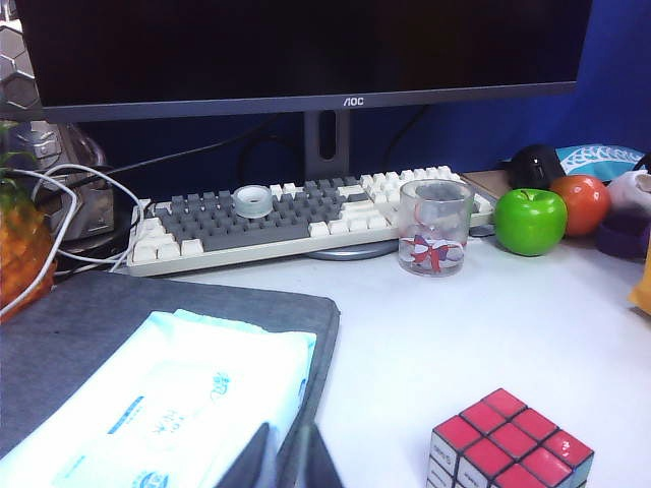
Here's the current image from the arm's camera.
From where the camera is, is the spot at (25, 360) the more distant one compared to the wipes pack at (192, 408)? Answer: Yes.
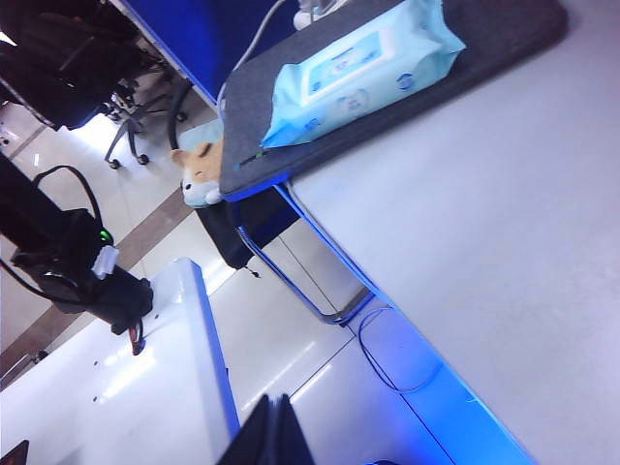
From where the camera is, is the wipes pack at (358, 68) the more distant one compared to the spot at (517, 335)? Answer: Yes.
